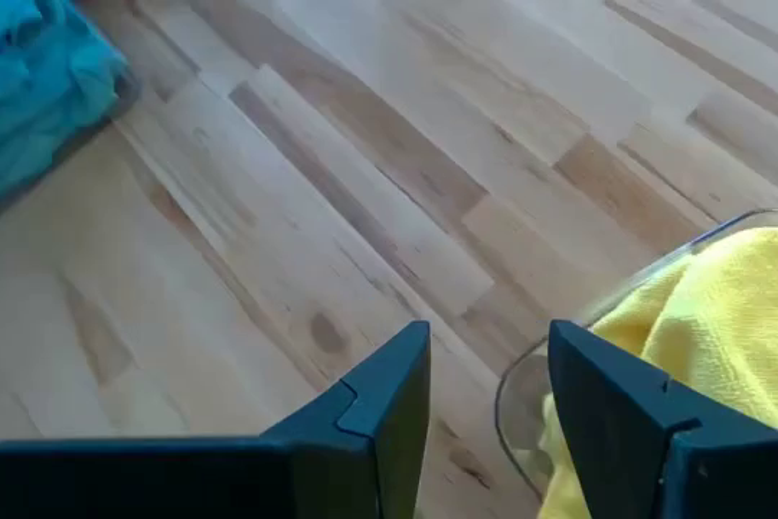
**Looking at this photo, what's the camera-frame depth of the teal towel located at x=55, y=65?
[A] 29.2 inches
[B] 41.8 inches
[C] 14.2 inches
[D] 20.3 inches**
[C]

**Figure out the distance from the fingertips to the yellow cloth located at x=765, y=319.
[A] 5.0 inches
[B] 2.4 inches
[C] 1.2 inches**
[A]

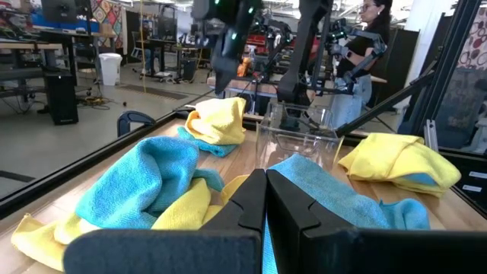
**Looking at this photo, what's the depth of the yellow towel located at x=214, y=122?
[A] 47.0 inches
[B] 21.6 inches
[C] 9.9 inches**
[B]

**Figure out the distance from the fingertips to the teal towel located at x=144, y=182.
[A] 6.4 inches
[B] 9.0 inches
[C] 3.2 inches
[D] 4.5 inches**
[B]

